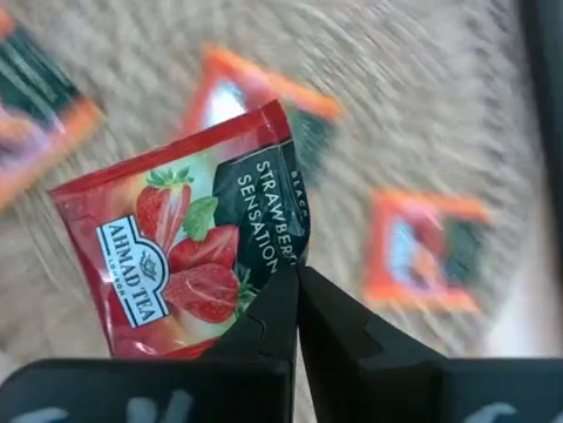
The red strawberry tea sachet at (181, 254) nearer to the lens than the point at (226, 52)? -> Yes
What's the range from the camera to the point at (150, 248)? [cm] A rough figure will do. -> Close to 11cm.
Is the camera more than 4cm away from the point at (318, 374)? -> Yes
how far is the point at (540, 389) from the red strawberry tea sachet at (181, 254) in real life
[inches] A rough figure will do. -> ~4in
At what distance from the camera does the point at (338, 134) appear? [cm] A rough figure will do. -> Around 22cm.
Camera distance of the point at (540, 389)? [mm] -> It's 38mm away.
